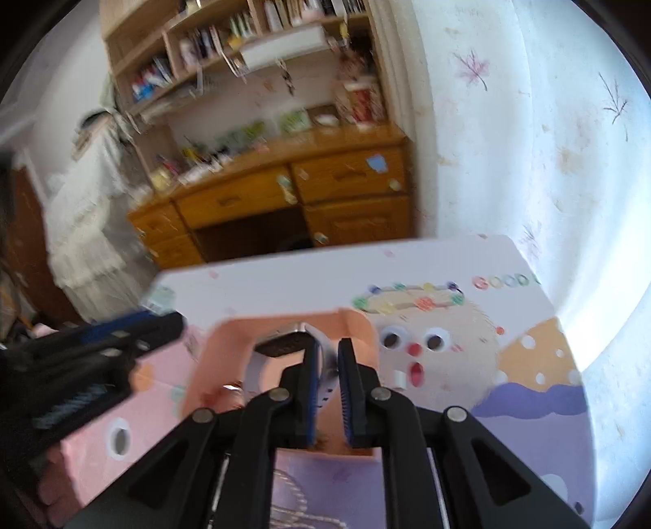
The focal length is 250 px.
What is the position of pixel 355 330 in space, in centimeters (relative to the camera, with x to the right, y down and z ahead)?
(2.8, 4.8, 23.5)

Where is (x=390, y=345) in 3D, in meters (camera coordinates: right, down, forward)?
(0.064, 0.065, 0.238)

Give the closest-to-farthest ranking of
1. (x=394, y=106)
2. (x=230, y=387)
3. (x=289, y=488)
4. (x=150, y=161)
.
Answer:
1. (x=289, y=488)
2. (x=230, y=387)
3. (x=394, y=106)
4. (x=150, y=161)

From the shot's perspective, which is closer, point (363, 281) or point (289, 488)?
point (289, 488)

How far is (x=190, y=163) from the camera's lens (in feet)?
3.653

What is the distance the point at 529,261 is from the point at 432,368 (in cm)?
21.5

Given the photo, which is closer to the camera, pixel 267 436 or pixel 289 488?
pixel 267 436

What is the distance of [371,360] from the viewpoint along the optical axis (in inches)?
7.34

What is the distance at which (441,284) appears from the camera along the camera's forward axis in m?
0.277

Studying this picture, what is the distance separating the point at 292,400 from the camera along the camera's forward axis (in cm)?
7.4

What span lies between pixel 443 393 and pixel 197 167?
1.240 m

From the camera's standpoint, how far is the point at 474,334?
8.61 inches

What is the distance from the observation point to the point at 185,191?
753 mm

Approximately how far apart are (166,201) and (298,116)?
71.7 cm

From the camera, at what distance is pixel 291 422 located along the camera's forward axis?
66 millimetres

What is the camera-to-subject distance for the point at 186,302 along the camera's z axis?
36.8 cm

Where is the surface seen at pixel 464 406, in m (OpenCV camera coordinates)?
(0.119, 0.109, 0.172)

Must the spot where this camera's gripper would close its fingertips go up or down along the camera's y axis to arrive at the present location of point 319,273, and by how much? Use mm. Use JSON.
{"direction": "up", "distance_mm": 46}

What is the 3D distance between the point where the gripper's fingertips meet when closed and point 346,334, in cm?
12.0

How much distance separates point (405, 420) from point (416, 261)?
28.0cm

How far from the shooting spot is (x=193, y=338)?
0.306 metres

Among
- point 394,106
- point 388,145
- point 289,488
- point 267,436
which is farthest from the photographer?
point 394,106

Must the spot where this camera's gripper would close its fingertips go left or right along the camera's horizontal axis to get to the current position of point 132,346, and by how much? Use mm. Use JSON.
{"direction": "left", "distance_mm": 91}

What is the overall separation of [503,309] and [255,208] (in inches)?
30.05

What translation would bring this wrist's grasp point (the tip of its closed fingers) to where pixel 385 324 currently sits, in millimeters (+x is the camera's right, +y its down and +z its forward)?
(62, 11, 129)

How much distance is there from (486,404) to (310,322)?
0.606ft
